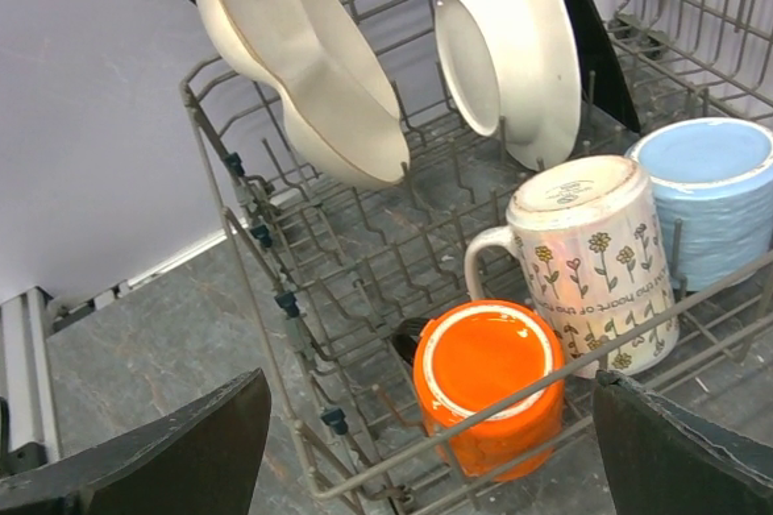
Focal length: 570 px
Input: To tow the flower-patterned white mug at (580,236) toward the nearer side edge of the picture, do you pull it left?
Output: no
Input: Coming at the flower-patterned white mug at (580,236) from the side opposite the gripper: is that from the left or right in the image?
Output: right
